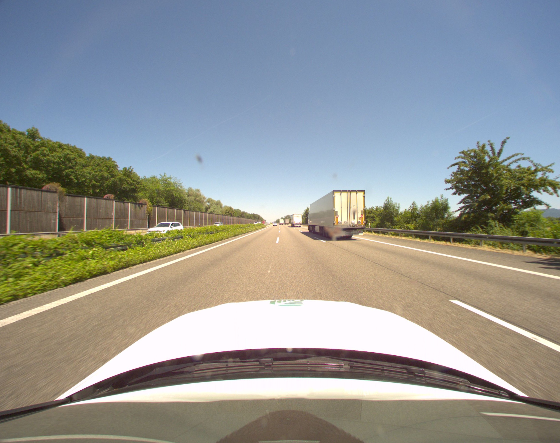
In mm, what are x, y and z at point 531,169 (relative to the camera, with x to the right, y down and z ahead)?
(16723, -3413, 14167)

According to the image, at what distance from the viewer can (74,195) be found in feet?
95.9

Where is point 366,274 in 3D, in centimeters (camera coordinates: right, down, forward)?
(242, 157, 616)

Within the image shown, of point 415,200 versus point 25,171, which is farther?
point 25,171

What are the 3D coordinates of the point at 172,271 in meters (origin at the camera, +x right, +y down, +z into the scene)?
(-3.61, 1.64, 6.81)

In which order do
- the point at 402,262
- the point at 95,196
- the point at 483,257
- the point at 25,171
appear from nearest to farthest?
the point at 402,262 → the point at 483,257 → the point at 25,171 → the point at 95,196

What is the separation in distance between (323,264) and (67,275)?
7.35 m

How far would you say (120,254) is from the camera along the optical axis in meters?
7.47

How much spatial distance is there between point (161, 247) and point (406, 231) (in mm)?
18398

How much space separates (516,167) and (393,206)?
11.7m

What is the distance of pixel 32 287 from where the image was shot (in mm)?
4747

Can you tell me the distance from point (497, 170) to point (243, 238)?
20434mm

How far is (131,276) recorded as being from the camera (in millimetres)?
6237

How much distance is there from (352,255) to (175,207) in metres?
60.8

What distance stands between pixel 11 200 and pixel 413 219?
40579mm

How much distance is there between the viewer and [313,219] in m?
26.9

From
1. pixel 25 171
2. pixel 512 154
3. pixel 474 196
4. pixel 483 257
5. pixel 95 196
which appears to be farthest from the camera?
pixel 95 196

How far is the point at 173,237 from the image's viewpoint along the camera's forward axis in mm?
12994

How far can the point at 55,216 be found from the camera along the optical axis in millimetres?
24310

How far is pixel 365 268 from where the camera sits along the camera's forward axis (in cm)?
681

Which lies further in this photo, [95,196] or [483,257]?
[95,196]

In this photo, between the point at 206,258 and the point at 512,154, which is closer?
the point at 206,258

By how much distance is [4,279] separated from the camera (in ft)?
15.8
